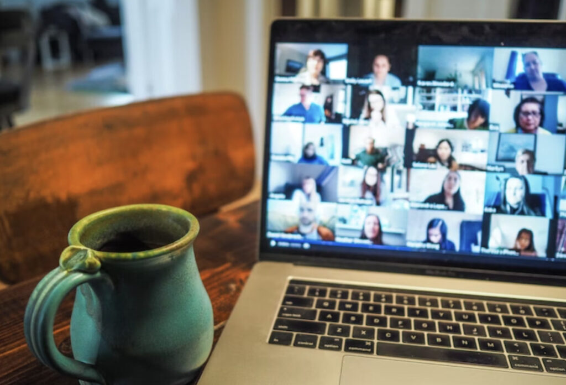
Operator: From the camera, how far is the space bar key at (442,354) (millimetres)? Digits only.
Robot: 561
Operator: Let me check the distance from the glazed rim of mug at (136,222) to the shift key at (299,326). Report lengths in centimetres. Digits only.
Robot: 14.4
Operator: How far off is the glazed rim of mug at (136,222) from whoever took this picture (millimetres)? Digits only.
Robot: 558
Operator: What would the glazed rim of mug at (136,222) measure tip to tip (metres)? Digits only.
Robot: 0.089
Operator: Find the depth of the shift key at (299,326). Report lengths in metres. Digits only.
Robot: 0.592
